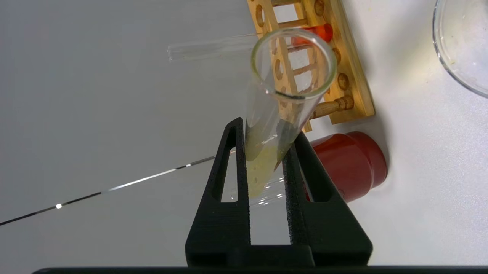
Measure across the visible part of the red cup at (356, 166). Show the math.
Real size ≈ 6.8 cm
Opposite edges: (338, 133), (369, 189)
Apparent size = √((369 - 338)² + (189 - 133)²) = 64 px
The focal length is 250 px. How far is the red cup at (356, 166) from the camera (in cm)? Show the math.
Depth = focal length × real size / apparent size = 250 × 6.8 / 64 = 26.6 cm
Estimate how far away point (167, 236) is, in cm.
41.5
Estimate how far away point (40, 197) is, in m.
0.385
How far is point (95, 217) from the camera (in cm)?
39.7
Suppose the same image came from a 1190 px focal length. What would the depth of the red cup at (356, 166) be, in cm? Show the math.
Depth = focal length × real size / apparent size = 1190 × 6.8 / 64 = 126.4 cm
